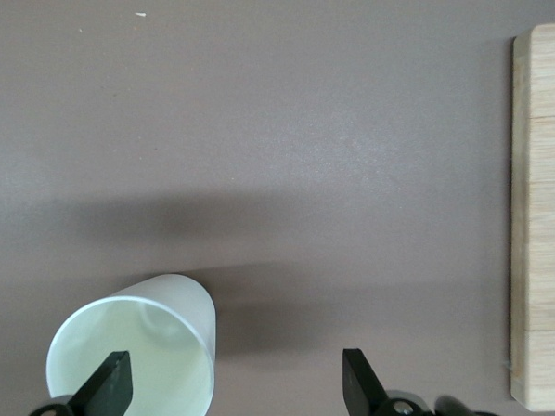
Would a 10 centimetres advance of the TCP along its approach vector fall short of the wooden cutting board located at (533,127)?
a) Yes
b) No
b
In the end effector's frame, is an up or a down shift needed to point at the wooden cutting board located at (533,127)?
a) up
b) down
a
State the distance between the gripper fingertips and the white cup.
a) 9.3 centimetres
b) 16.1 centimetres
a
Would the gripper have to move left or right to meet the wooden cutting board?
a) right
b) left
a
